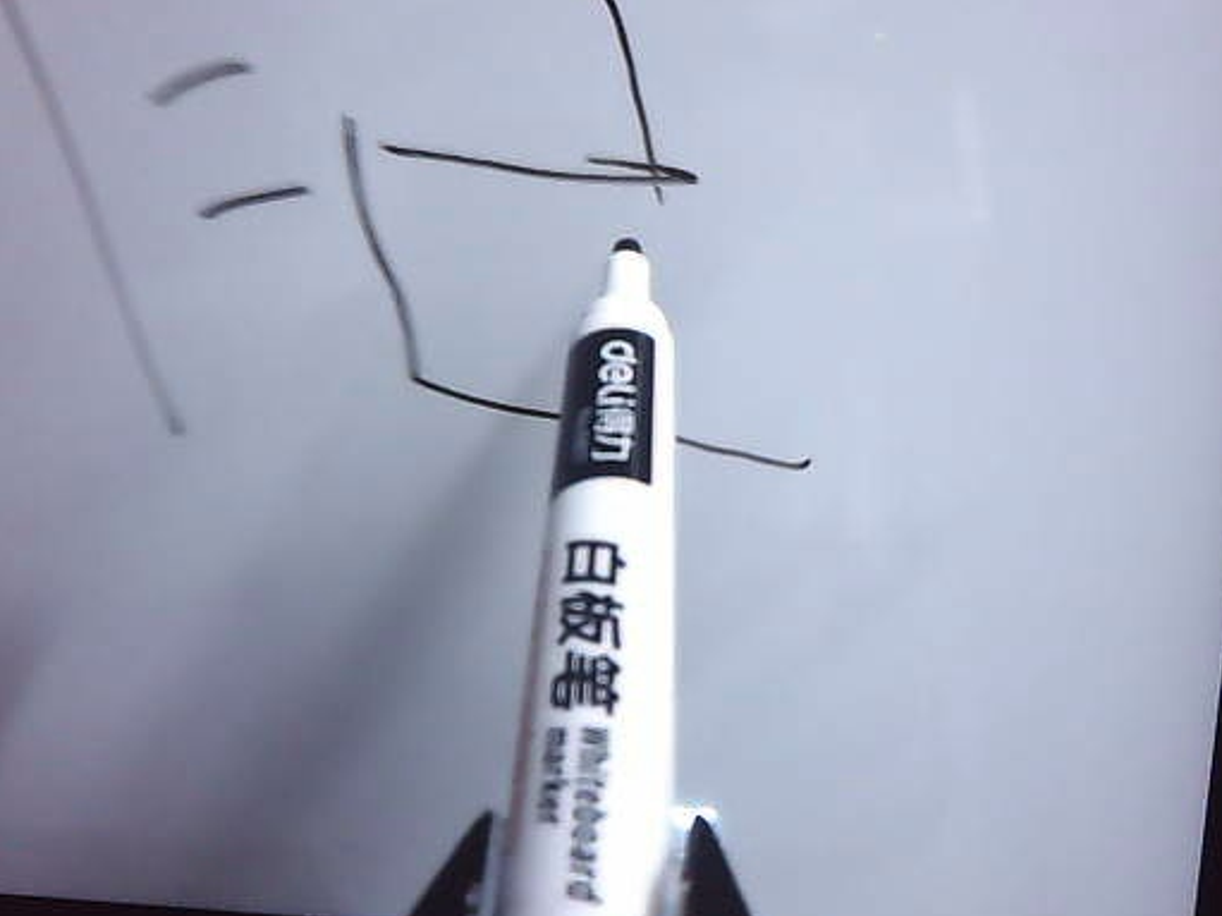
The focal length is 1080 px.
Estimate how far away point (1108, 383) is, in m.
0.248
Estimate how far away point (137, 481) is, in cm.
31.6
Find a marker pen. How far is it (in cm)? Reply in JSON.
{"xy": [584, 833], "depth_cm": 9.0}
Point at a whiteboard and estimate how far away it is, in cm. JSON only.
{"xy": [974, 87], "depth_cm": 21.5}
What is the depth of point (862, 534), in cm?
28.5
